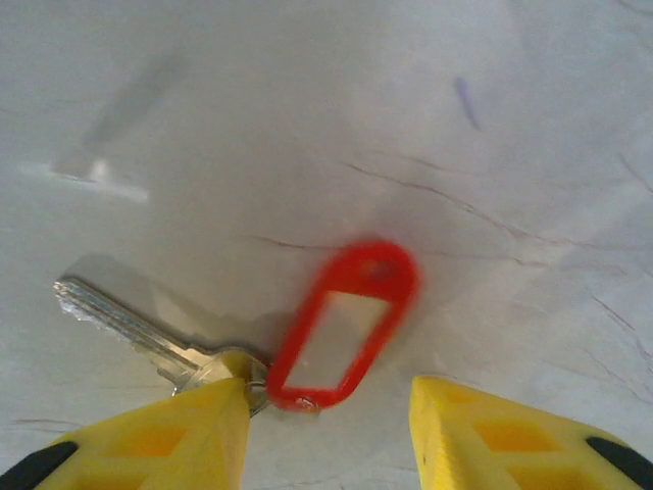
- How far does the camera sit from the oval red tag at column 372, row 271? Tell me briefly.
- Approximately 82 mm.
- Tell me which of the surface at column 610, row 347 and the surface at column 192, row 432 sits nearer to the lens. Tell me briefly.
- the surface at column 192, row 432
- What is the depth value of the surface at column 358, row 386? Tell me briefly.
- 99 mm from the camera.
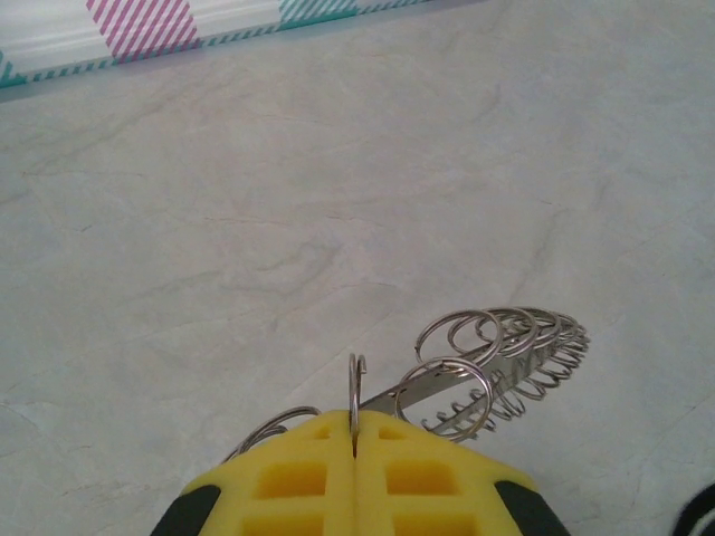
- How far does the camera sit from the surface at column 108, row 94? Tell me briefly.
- Approximately 411 mm.
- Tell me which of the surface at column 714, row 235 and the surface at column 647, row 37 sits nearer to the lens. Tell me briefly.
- the surface at column 714, row 235
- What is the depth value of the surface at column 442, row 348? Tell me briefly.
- 333 mm from the camera.
